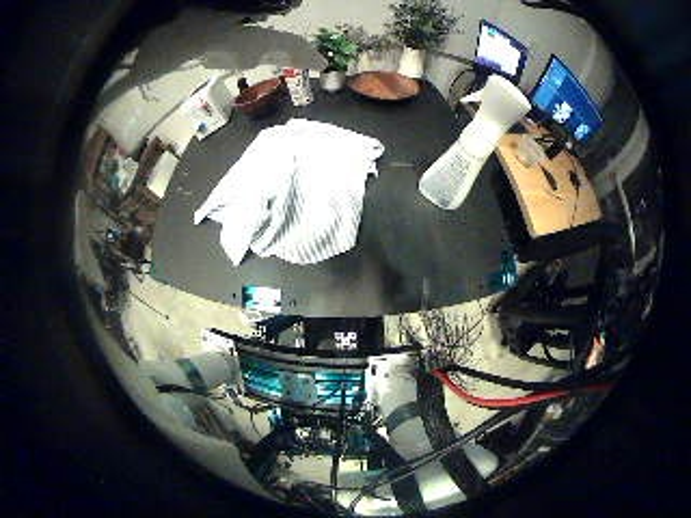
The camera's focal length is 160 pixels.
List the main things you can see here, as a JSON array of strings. ["striped cloth", "white spray bottle", "dark table", "brown bowl", "shallow brown dish", "potted plants", "computer screens", "wooden desk", "cables", "gripper hardware"]
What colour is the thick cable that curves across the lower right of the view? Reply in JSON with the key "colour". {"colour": "red"}
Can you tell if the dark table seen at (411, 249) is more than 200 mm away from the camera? Yes
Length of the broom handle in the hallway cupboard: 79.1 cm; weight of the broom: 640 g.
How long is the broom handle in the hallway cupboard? 79.1 cm
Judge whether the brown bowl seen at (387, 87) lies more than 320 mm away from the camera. Yes
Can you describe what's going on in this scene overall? A fisheye view looks over a dark table with a crumpled striped cloth and a spray bottle on it, with bowls and potted plants along the far edge. To the right is a wooden desk with lit screens. Robot hardware and cables fill the lower part of the view.
